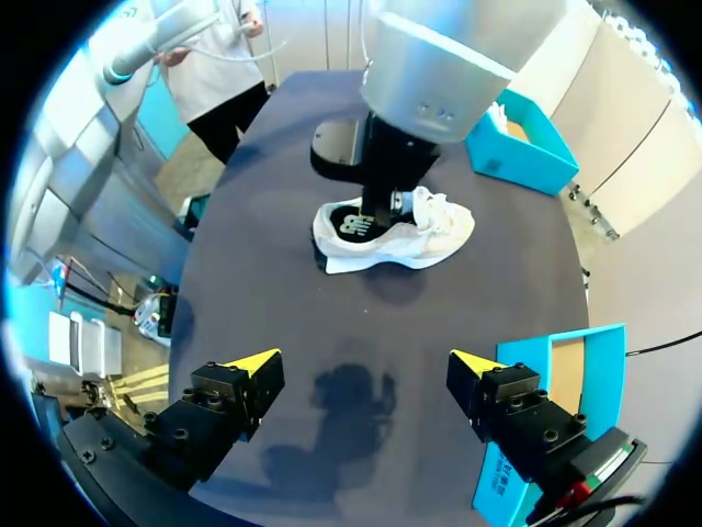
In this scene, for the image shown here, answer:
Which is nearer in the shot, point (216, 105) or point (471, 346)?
point (471, 346)

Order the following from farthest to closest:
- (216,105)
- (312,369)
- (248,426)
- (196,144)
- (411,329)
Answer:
1. (196,144)
2. (216,105)
3. (411,329)
4. (312,369)
5. (248,426)

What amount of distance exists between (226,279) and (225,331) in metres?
0.099

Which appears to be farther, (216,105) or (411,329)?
(216,105)

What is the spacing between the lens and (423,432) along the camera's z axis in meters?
0.312

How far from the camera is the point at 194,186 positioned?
1405 mm

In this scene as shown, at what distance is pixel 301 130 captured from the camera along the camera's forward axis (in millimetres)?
532

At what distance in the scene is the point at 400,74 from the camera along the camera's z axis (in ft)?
0.321

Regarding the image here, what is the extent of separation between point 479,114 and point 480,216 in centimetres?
38.0

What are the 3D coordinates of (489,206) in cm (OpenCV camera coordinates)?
(28.4, -14.5, 46.5)

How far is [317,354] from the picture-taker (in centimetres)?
35.4

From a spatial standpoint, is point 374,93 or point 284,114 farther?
point 284,114

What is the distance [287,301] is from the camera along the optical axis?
380mm

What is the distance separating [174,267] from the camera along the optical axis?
25.22 inches

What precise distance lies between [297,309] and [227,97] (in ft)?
2.979

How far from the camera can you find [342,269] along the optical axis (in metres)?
0.394

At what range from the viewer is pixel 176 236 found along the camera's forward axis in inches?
23.76

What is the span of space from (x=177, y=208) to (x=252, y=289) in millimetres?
1697

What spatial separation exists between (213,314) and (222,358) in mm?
85

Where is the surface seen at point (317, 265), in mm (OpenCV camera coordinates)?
(-86, -9, 405)

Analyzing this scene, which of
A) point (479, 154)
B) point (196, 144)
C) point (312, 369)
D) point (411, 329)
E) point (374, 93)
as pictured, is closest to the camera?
point (374, 93)

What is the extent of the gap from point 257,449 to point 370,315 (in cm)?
33.0

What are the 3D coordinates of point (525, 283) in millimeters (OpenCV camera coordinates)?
(338, 29, 406)
